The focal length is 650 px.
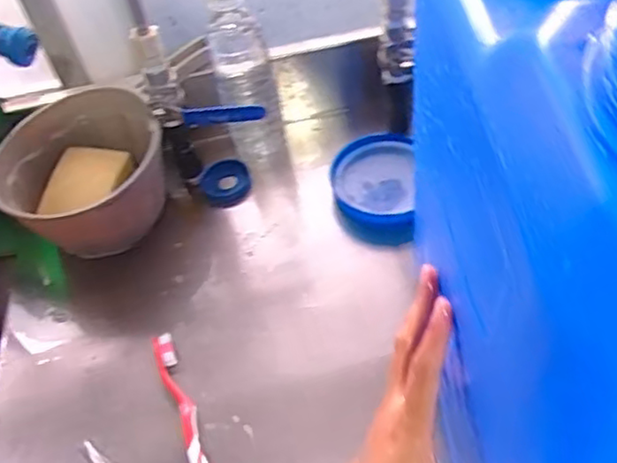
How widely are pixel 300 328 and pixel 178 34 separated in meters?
0.436

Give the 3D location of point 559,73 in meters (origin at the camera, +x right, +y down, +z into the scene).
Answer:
(0.097, -0.061, 0.243)

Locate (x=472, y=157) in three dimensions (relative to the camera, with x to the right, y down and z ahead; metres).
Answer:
(0.077, -0.035, 0.301)

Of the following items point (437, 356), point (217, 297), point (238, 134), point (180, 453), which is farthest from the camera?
point (238, 134)

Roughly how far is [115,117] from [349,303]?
0.350 meters

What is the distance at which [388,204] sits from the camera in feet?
2.312

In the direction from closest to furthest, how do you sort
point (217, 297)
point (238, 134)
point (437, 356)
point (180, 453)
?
point (437, 356)
point (180, 453)
point (217, 297)
point (238, 134)

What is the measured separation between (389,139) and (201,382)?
0.337 meters

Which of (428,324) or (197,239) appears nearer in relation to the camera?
(428,324)

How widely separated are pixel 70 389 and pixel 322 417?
0.244 metres

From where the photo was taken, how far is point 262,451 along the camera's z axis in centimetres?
57.2

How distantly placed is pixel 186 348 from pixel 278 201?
0.717ft

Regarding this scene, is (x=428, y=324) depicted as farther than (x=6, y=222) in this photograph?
No

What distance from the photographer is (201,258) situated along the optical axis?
70.5 cm

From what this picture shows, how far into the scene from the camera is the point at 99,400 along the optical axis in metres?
0.625

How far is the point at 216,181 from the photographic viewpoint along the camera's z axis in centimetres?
76.6

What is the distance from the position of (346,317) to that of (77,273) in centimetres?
30.5

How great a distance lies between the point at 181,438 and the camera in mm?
583

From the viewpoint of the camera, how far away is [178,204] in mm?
774

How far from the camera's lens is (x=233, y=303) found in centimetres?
66.9

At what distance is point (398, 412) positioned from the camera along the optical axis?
15.54 inches

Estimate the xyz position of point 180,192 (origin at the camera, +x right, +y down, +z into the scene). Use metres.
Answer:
(-0.158, -0.049, 0.810)

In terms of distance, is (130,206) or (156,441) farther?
(130,206)
